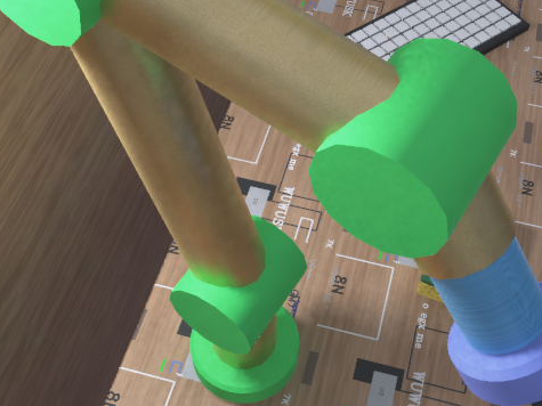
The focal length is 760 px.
Depth comparison of the spot at [292, 335] and the spot at [61, 193]: the farther is the spot at [61, 193].
Relative to the camera, the spot at [404, 22] sits at a depth of 102.3 centimetres.
Of the pair the spot at [486, 68] and the spot at [366, 26], the one farther out is the spot at [366, 26].
Measured from the camera, the spot at [217, 241] is 56.3 centimetres away.
The camera is separated from the spot at [116, 124] by 49.1 centimetres.
Between the spot at [366, 26] and the spot at [292, 335], the distance is 46.9 centimetres.
The Euclidean distance from the spot at [217, 241] to the spot at [116, 124] measures 12.1 centimetres.
Measured in 3D, the distance from the spot at [61, 193] to the spot at [404, 22] is 50.2 centimetres.
